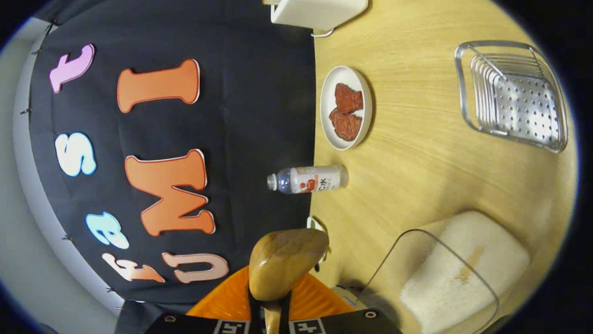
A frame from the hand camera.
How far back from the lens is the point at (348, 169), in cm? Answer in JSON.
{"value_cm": 49.0}
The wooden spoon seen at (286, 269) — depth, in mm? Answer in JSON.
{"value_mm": 83}
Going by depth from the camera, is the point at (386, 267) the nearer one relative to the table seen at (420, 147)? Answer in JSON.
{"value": false}
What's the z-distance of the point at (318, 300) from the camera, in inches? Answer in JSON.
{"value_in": 3.4}
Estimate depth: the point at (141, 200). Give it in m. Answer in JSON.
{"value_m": 0.604}
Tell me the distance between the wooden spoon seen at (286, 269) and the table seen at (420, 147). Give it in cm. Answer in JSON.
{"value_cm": 27.4}
